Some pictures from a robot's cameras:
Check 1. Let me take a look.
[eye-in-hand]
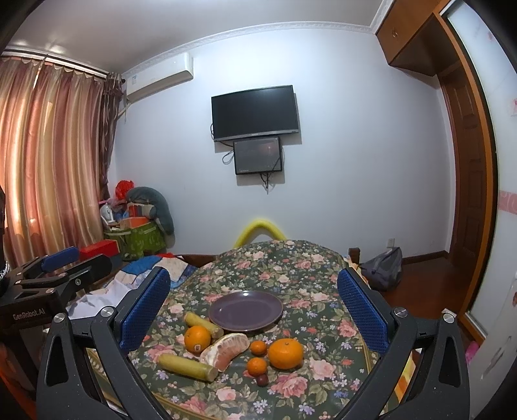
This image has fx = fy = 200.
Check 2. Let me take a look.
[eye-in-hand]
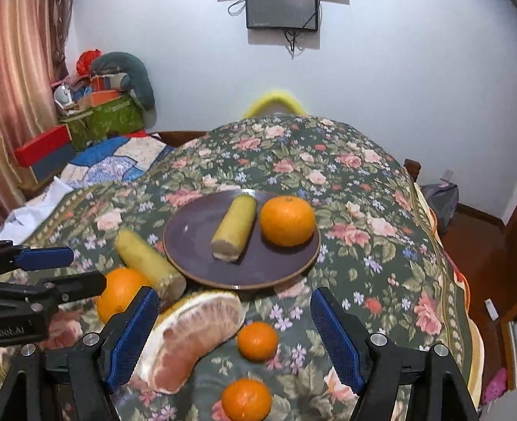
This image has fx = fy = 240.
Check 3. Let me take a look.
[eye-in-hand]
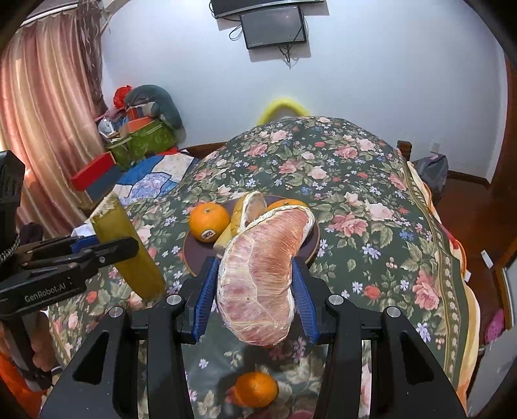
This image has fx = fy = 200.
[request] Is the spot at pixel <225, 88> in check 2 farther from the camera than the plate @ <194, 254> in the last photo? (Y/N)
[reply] Y
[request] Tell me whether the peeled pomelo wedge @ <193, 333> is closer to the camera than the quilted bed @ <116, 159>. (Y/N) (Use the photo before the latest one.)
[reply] Y
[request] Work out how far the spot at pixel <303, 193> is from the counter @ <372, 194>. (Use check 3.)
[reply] 5.3 inches
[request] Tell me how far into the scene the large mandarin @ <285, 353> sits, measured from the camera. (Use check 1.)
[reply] 11.3 inches
